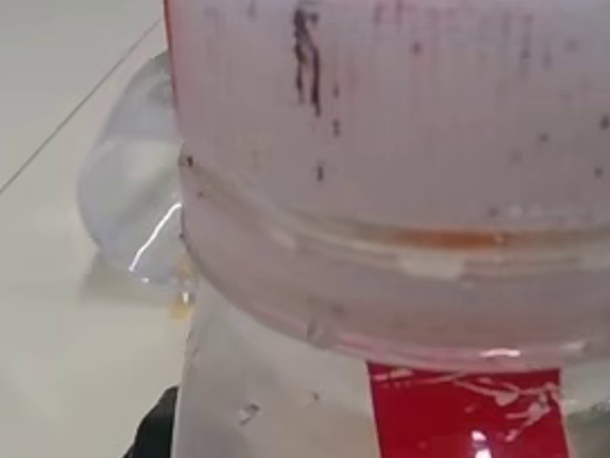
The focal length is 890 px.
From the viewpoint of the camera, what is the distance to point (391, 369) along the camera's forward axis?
0.201ft

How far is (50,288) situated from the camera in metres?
0.308

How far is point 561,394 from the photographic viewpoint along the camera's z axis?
6.1 centimetres

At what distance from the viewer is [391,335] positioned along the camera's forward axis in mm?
60

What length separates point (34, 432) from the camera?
24.9 cm

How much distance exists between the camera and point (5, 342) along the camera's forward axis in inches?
11.25

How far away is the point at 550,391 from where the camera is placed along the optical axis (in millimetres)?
61

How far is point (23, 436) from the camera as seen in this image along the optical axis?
0.247 metres

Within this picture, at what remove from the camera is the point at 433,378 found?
0.061 metres
